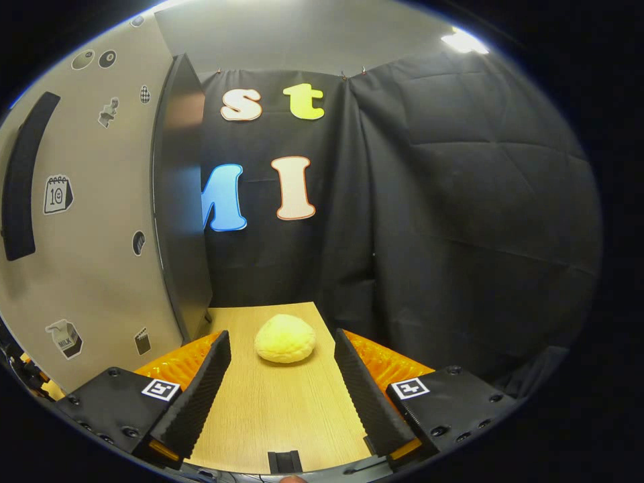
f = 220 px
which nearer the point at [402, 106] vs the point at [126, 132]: The point at [126, 132]
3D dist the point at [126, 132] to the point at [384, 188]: 82.7 centimetres
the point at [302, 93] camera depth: 83.1 centimetres
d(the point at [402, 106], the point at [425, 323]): 95.5 centimetres
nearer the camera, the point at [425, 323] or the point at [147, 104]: The point at [147, 104]
